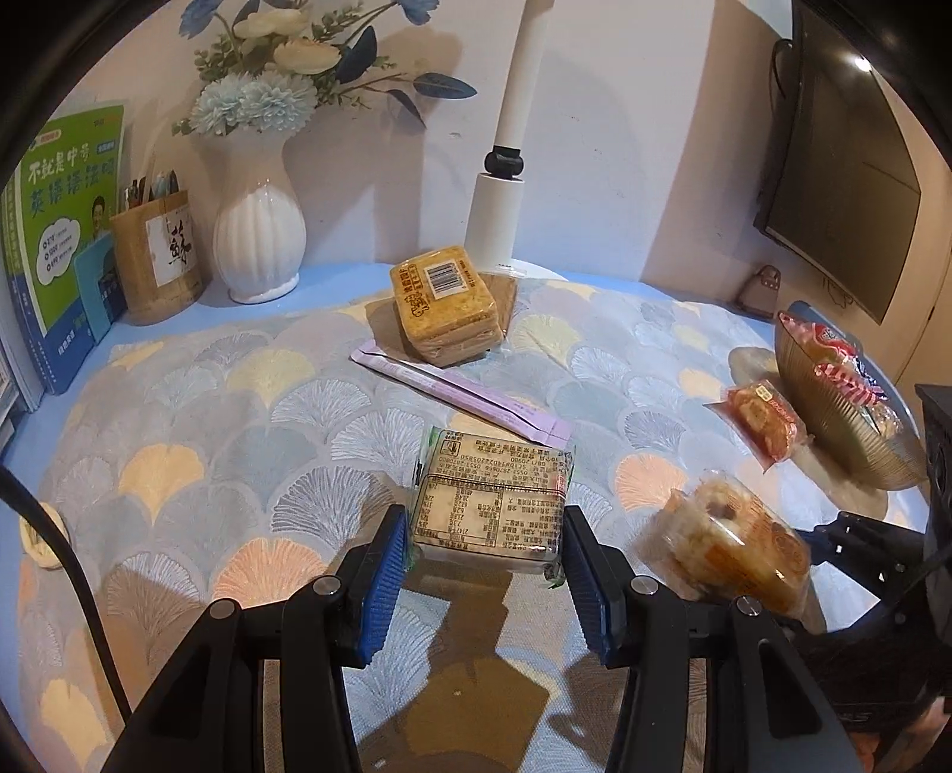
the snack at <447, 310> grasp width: 6 cm.
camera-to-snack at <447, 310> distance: 21 cm.
